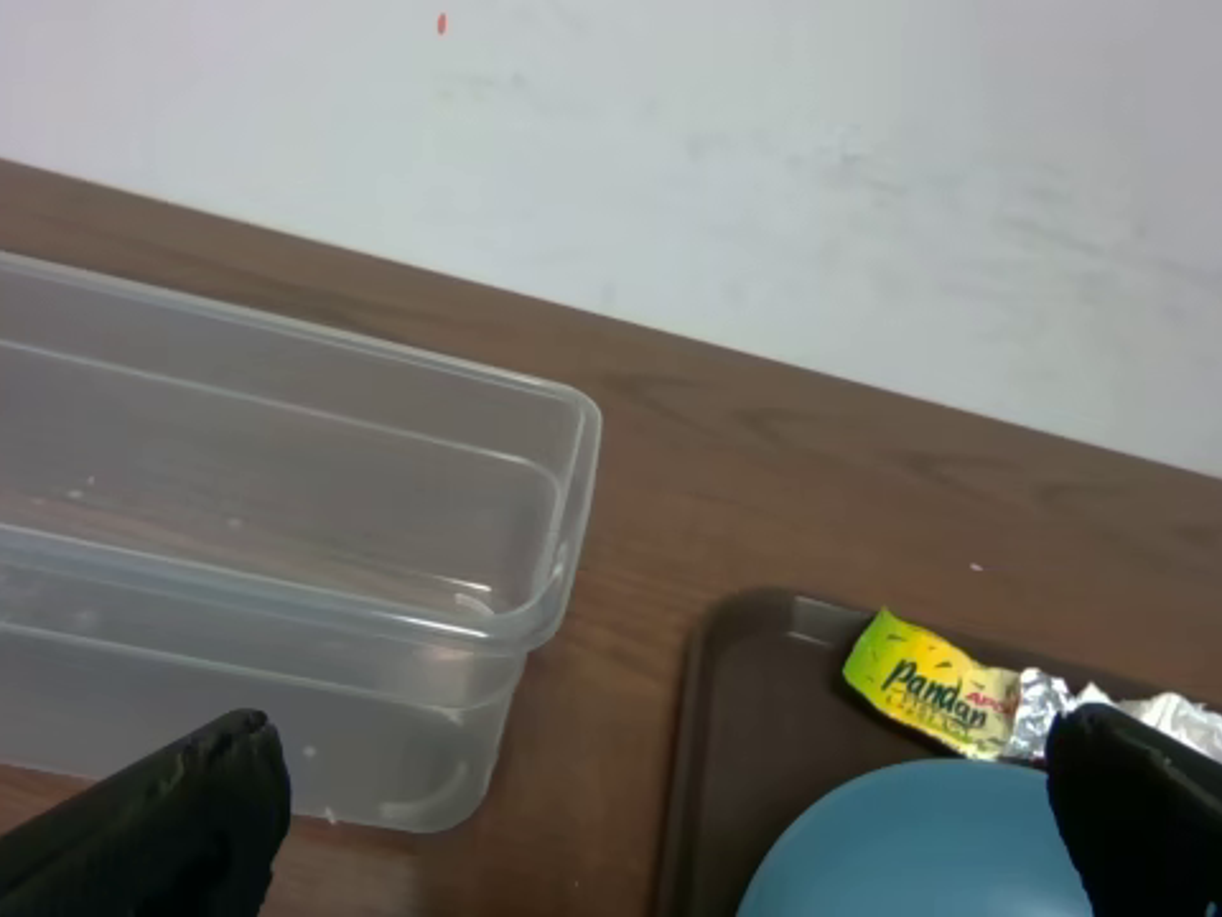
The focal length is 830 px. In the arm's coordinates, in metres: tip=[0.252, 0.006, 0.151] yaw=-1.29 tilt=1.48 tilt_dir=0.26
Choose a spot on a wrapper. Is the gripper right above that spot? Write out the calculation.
Wrapper: pixel (961, 689)
Where the gripper would land: below the image
Offset right in the image ≈ 0.161 m
Offset up in the image ≈ 0.172 m
Image right, in the arm's axes = (cos(yaw), sin(yaw)) = (cos(-1.29), sin(-1.29)) = (0.277, -0.961)
Image up, in the arm's axes = (-sin(yaw), cos(yaw)) = (0.961, 0.277)
Move = offset right × image right + offset up × image up = 0.161 × (0.277, -0.961) + 0.172 × (0.961, 0.277) = (0.210, -0.107) m
New position = tip + move = (0.252, 0.006) + (0.210, -0.107) = (0.462, -0.101) m
Length of the move = √(0.210² + (-0.107)²) = 0.236 m
Lined up (within 0.02 m)? 0.236 ≥ 0.02, so no
